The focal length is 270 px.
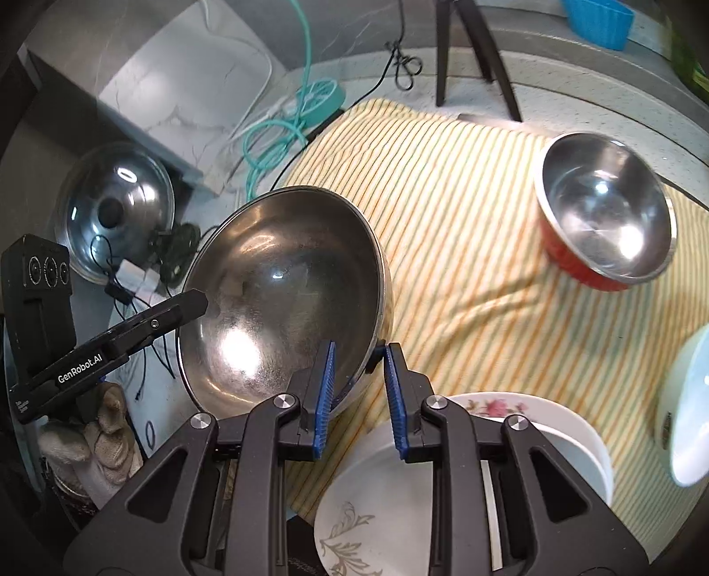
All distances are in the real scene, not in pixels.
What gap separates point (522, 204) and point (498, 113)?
0.17m

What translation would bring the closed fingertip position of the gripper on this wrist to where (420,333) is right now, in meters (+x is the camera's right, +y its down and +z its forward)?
(0.045, 0.001, 0.060)

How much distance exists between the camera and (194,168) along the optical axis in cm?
41.4

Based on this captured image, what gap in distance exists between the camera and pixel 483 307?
17.3 cm

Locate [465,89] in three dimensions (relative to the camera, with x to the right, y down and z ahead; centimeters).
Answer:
(15.3, -26.7, 29.0)

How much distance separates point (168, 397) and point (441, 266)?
462mm

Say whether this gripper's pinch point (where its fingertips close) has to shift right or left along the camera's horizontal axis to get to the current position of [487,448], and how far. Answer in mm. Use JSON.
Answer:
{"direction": "right", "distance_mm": 37}

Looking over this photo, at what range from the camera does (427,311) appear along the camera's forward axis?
19.1 cm

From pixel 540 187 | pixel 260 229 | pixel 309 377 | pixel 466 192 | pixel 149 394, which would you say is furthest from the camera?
pixel 149 394

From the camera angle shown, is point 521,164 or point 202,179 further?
point 202,179

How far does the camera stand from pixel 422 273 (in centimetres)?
20.3

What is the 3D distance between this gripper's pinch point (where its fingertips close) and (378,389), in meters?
0.08

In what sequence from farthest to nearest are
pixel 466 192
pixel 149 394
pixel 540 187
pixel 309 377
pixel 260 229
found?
pixel 149 394, pixel 466 192, pixel 260 229, pixel 540 187, pixel 309 377

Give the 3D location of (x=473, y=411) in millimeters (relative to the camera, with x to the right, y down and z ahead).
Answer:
(68, 76, 135)

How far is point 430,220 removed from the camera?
0.21 m

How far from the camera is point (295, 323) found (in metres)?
0.17

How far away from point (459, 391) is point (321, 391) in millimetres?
122

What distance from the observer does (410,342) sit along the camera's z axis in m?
0.19

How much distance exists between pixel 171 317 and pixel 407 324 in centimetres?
16.2

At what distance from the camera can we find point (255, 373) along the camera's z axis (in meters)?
0.16

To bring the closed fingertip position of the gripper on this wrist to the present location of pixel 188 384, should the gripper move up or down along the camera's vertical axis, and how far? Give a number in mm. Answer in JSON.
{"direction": "down", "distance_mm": 26}

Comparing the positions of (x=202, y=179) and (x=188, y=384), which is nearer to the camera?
(x=188, y=384)

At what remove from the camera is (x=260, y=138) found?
0.47 m

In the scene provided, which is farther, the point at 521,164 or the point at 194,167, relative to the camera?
the point at 194,167

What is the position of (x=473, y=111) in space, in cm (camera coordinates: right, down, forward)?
(14.8, -21.2, 27.2)

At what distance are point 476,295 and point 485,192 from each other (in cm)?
8.9

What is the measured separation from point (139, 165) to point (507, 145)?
66.5cm
